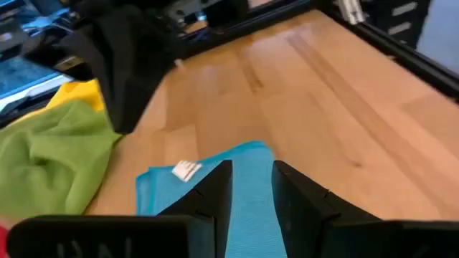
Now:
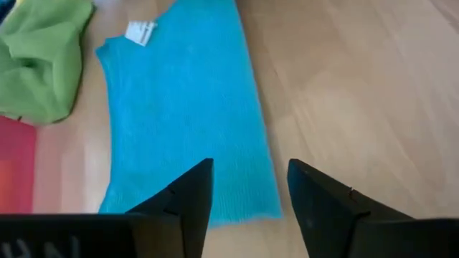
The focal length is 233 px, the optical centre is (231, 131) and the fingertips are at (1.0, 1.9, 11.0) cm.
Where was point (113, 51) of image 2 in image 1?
[154, 179]
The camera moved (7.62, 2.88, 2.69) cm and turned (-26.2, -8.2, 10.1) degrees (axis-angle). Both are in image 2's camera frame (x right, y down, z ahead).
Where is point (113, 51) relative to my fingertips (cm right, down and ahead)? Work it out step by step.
Same point in image 1: (154, 179)
Lens distortion: small
Corrected for the turn = (154, 179) rotated by (26.2, 8.2, -10.1) degrees = (190, 81)
Disparity in x = 190 − 113 = 77 px
Pixels from centre = 190 − 231 = -41 px
Depth = (focal length × move right − pixels from centre × move ahead) ÷ disparity = (233 × 7.62 − (-41) × 2.69) ÷ 77 = (1775.46 − (-110.29)) ÷ 77 = 1885.75 ÷ 77 = 24.5 cm
Right of the camera = (x − centre x) × depth ÷ focal length = (113 − 231) × 24.5 ÷ 233 = -12.4 cm
Down from the camera = (y − centre y) × depth ÷ focal length = (51 − 131) × 24.5 ÷ 233 = -8.4 cm
From the fingertips = (right, down, depth) − fingertips = (-12.4, -8.4, 24.5) − (1.0, 1.9, 11.0) = (-13.4, -10.3, 13.5) cm
Between the fingers? no
